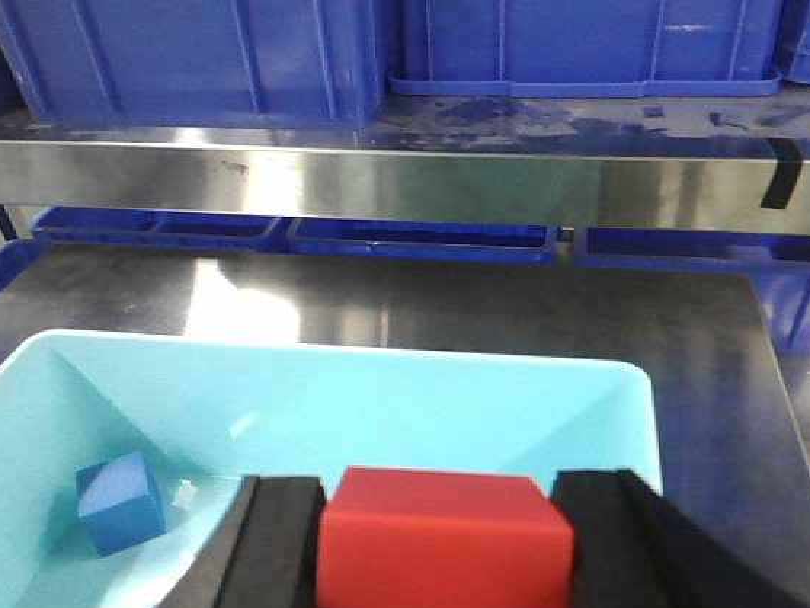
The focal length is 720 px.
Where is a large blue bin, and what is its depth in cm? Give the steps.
Location: (281, 64)
Edges: (10, 64), (384, 64)
Apparent span = 384 - 10 = 374 px
Actual span ≈ 31.9 cm
Distance from the camera = focal length · actual span / apparent span = 720 · 31.9 / 374 = 61.4 cm
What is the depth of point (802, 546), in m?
0.38
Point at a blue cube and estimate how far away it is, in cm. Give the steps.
Location: (119, 508)
Edges: (105, 463), (132, 544)
Apparent span = √((132 - 105)² + (544 - 463)²) = 85 px
Actual span ≈ 4.6 cm
Distance from the camera = focal length · actual span / apparent span = 720 · 4.6 / 85 = 39.0 cm
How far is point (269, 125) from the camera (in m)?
0.61
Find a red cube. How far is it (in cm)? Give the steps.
Location: (445, 566)
Edges: (317, 583), (569, 583)
Apparent span = 569 - 317 = 252 px
Actual span ≈ 3.2 cm
Distance from the camera = focal length · actual span / apparent span = 720 · 3.2 / 252 = 9.1 cm
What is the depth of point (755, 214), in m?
0.52
